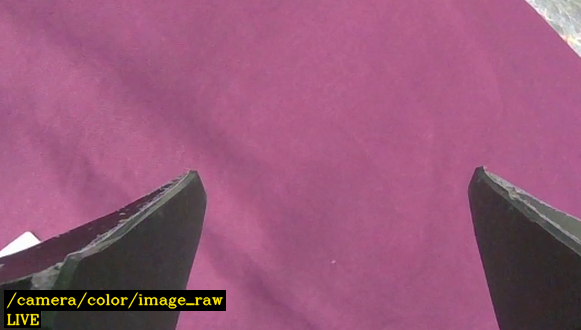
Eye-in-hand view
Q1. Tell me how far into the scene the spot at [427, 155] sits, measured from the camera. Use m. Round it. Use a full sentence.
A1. The spot at [427, 155] lies at roughly 0.32 m from the camera.

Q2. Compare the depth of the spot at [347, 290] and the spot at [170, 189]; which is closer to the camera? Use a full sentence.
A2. Between the spot at [347, 290] and the spot at [170, 189], the one that comes first in depth is the spot at [170, 189].

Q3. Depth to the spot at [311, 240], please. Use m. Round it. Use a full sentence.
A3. From the lens, the spot at [311, 240] is about 0.29 m away.

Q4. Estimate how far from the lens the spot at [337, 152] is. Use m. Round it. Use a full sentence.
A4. Seen from the camera, the spot at [337, 152] lies at a depth of 0.31 m.

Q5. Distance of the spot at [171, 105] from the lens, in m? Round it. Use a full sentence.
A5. The spot at [171, 105] appears at a camera distance of 0.28 m.

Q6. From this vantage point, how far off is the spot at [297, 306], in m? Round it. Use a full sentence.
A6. Judging by eye, the spot at [297, 306] is 0.28 m from the camera.

